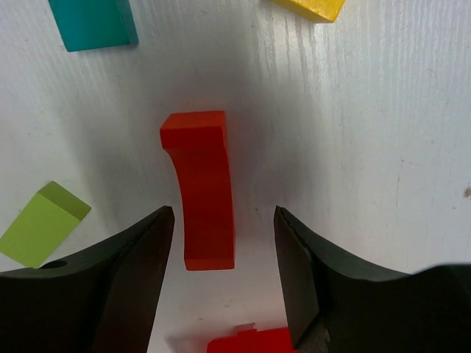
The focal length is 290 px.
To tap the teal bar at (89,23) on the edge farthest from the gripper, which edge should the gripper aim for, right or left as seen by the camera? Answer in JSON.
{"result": "left"}

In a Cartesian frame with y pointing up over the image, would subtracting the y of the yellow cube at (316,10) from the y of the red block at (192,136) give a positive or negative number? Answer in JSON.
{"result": "negative"}

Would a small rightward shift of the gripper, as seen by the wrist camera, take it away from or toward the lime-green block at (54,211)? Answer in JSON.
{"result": "away from"}

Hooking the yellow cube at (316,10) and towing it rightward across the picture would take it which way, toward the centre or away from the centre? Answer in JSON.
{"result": "away from the centre"}

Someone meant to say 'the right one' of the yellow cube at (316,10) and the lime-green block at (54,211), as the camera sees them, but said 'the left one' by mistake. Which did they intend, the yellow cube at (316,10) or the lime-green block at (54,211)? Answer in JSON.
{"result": "the yellow cube"}

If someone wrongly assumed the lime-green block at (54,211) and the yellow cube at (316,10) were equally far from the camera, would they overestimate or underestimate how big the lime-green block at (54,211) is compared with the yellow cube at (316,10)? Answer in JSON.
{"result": "underestimate"}

